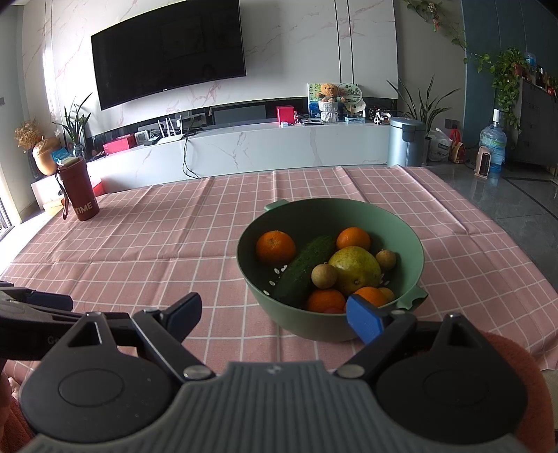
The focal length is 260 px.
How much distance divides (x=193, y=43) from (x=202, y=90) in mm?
390

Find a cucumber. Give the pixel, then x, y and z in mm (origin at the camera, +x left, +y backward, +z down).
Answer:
[303, 270], at (-30, -268, 37)

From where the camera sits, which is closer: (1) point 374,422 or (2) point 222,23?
(1) point 374,422

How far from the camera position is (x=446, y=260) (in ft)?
1.083

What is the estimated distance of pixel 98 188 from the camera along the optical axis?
1700 mm

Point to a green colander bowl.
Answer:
[401,237]

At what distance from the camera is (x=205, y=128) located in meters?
1.853

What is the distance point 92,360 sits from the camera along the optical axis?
0.169ft

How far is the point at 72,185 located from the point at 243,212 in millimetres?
449

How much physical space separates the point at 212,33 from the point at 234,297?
183.2 cm

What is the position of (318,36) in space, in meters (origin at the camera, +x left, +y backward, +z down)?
(-0.317, -1.480, -1.447)

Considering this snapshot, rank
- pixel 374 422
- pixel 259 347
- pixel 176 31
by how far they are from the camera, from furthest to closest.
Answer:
1. pixel 176 31
2. pixel 259 347
3. pixel 374 422

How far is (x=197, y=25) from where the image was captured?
1314 mm

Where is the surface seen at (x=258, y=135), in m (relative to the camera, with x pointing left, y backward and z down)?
(0.115, -1.681, -0.675)

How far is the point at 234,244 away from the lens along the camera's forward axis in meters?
0.407

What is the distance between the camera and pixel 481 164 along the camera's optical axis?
1545 mm

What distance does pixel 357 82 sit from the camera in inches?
66.49

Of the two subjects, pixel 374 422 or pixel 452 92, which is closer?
pixel 374 422

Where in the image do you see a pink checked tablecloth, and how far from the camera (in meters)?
[174,244], 0.421 meters

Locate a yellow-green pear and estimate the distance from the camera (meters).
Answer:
[356,268], 0.257 meters

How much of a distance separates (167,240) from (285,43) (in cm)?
177.0
